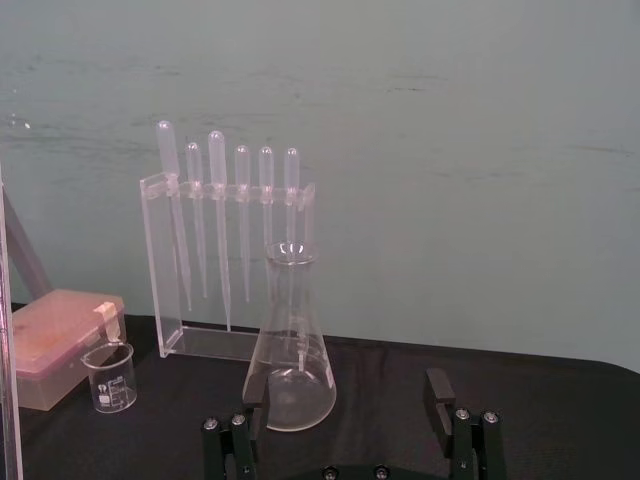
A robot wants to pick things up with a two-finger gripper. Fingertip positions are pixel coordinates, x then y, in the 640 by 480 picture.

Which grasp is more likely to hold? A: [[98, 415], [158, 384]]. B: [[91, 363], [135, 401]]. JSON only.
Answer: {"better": "B", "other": "slips"}

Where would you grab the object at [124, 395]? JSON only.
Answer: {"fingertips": [[74, 392], [148, 369]]}

